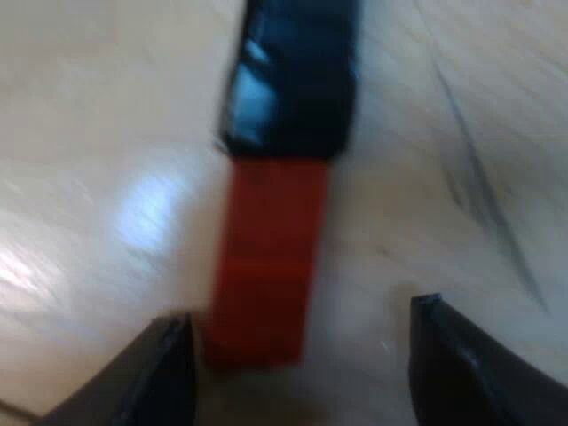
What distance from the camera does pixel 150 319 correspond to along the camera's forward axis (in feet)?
0.406

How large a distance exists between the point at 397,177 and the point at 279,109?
0.042 m

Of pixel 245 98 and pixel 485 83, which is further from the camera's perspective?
pixel 485 83

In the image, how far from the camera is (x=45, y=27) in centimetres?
11.9

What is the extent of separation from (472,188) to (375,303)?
38 millimetres

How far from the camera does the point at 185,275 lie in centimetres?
12.5

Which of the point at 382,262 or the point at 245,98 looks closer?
the point at 245,98

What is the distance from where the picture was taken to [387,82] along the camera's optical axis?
13.2 cm

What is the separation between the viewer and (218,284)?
0.372 feet

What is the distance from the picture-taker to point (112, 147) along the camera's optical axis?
4.80 inches

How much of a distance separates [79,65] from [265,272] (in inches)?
2.42

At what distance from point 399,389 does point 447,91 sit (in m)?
0.074

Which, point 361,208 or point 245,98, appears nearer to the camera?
point 245,98

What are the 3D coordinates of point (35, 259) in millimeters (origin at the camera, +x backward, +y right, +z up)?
(-120, -56, -8)

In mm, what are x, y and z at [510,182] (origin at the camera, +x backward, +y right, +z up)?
(-138, 55, 10)

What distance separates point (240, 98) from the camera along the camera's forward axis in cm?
10.3

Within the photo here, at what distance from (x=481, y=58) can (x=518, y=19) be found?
1.4 cm

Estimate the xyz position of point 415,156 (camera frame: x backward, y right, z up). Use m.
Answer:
(-0.133, 0.030, 0.016)

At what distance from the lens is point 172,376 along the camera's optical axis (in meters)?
0.101

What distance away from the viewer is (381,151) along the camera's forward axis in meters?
0.132
